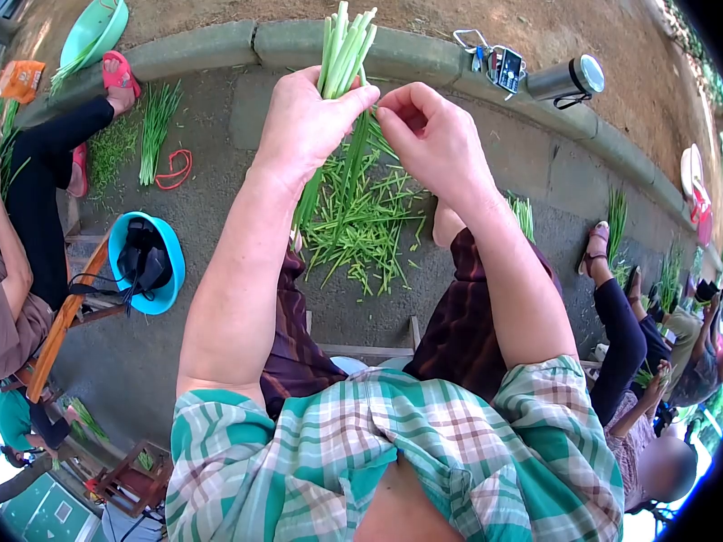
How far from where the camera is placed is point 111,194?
2.196ft

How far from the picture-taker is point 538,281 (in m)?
0.227

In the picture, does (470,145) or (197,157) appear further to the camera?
(197,157)

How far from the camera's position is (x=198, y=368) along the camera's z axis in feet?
0.695

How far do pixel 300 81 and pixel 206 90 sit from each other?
69.6cm

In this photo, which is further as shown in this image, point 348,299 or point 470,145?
point 348,299

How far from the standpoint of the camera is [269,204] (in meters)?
0.190

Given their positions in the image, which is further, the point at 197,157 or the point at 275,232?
the point at 197,157

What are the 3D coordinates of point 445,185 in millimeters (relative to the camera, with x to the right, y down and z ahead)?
(69, -68, 210)

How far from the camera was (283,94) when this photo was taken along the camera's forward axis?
0.176 metres

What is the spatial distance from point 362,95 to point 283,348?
0.286 meters

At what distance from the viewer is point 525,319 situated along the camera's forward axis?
23.7 centimetres

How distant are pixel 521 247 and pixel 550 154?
2.569 feet

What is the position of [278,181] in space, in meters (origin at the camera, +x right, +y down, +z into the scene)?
(-0.058, -0.063, 0.183)

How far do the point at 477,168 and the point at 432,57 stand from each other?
522mm

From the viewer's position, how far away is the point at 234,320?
0.214m

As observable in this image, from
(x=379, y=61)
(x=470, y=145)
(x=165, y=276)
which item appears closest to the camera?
(x=470, y=145)

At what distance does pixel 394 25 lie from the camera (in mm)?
504

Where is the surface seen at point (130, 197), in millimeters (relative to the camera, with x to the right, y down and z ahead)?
(-785, -246, 679)

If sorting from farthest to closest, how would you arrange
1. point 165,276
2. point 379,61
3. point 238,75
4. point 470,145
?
1. point 165,276
2. point 238,75
3. point 379,61
4. point 470,145

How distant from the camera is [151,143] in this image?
2.005 feet

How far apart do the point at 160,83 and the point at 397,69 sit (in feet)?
2.442

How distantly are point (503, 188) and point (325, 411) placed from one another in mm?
782
